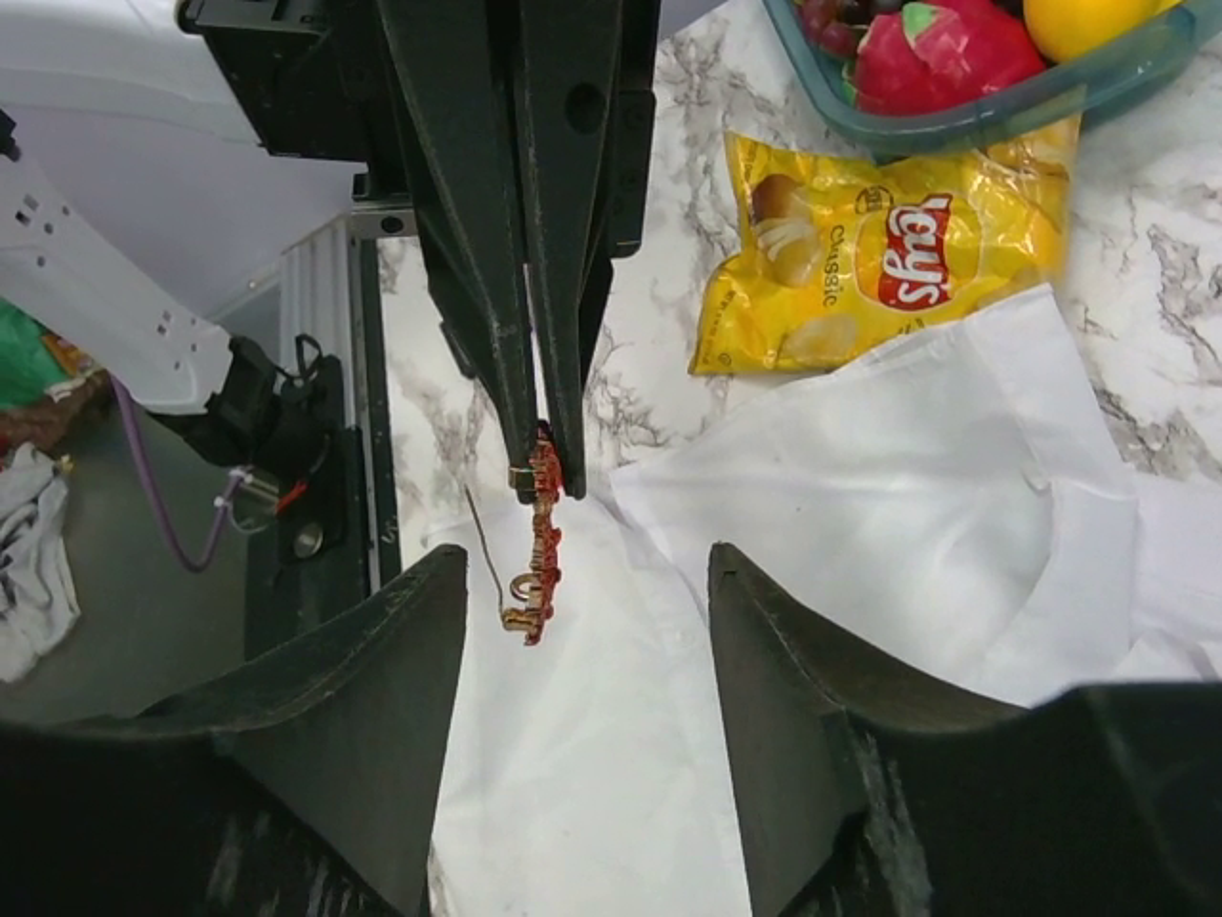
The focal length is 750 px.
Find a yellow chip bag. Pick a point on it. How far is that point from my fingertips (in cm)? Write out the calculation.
Where the fingertips would meet: at (585, 561), depth ≈ 14.9 cm
Yellow chip bag: at (863, 253), depth ≈ 46.7 cm
Forward = object depth - fingertip depth = 46.7 - 14.9 = 31.8 cm
Right of the fingertips ≈ 16.1 cm
Down from the fingertips ≈ -15.0 cm
Straight-line distance = √(forward² + right² + down²) = √(31.8² + 16.1² + (-15.0)²) = 38.7 cm
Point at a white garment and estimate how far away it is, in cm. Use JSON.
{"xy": [41, 612], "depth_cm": 75.2}
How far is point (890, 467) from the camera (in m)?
0.42
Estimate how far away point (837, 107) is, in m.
0.45
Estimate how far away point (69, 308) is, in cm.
43.1
